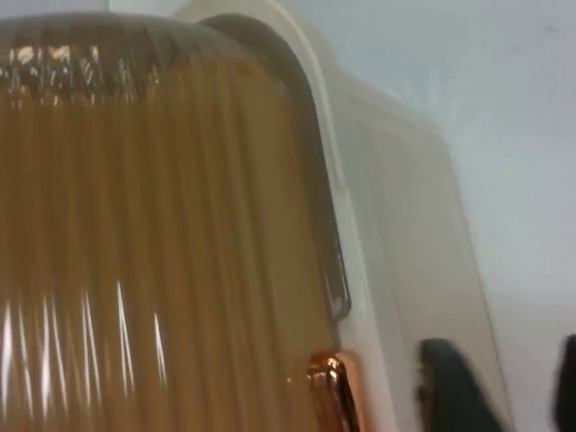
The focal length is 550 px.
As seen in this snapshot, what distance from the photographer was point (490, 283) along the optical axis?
0.281 m

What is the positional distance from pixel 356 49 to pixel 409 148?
0.339 feet

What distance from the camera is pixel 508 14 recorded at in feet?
0.915

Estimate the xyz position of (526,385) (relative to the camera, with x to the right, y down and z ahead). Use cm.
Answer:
(11.3, 7.7, 26.9)

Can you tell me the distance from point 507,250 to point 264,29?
6.30 inches

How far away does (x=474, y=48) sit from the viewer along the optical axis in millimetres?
290

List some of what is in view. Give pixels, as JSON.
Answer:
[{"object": "copper-coloured latch", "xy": [332, 391]}]

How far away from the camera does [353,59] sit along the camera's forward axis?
342mm

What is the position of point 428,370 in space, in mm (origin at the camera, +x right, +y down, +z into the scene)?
(25, 27, 102)

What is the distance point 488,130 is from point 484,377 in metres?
0.122

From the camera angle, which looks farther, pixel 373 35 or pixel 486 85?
pixel 373 35

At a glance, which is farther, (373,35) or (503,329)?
(373,35)

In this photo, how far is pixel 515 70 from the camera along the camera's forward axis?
0.905 ft

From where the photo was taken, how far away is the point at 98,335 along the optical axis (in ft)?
0.468

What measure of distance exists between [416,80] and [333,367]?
20.6 centimetres

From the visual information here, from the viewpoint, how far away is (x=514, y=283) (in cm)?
27.4

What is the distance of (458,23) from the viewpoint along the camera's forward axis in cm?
29.7
